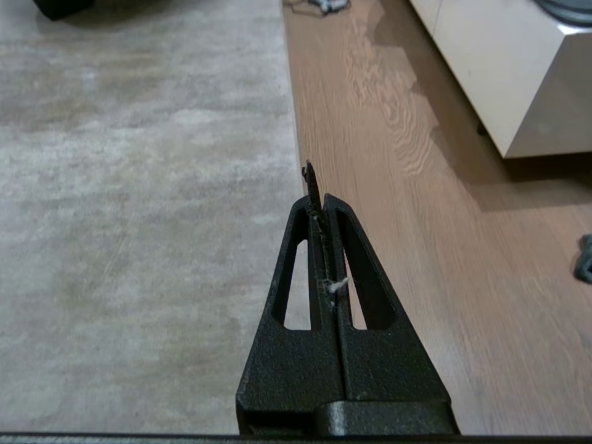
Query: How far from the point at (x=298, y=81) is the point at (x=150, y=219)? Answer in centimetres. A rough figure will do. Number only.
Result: 69
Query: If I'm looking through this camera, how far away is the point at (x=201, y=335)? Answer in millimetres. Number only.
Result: 781
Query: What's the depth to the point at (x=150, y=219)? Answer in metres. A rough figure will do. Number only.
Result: 0.97
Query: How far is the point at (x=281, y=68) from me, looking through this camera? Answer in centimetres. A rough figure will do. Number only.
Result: 137
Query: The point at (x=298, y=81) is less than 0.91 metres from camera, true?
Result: no
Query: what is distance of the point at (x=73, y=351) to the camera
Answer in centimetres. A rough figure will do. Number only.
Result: 77
